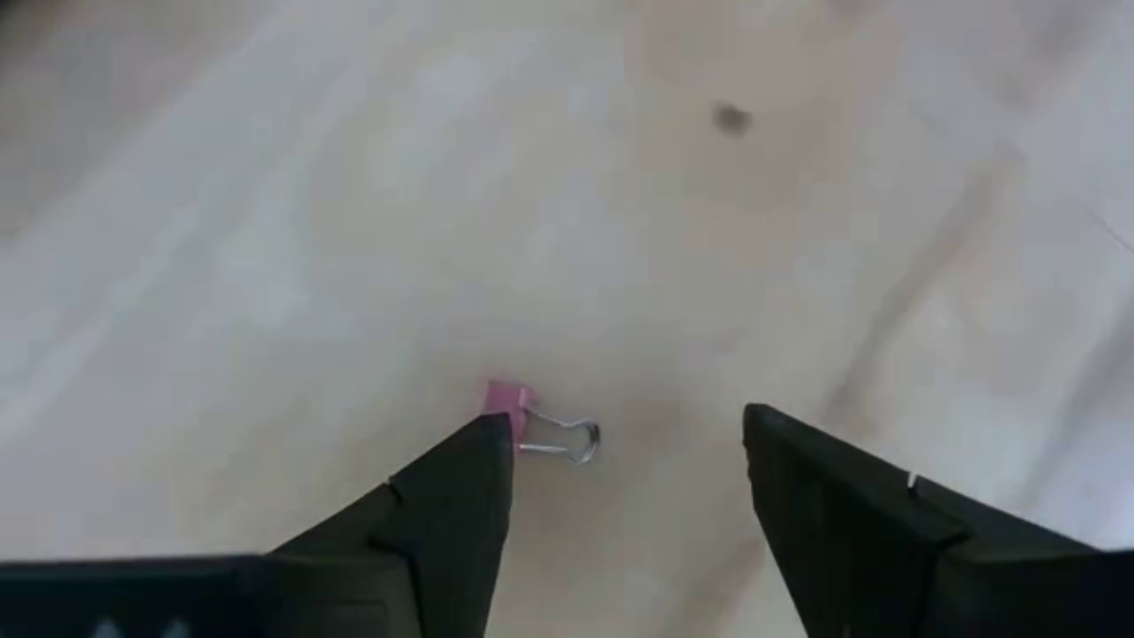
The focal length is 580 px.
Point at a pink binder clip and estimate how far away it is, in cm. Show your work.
Position in the image: (509, 399)
Endpoints: (486, 401), (593, 456)
Size in the image = √((593 - 486)² + (456 - 401)²) = 120 px
Physical size ≈ 2.4 cm
Depth = focal length · physical size / size in the image = 580 · 2.4 / 120 = 11.6 cm
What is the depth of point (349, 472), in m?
0.111
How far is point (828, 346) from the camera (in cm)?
12.6
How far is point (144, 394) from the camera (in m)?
0.107
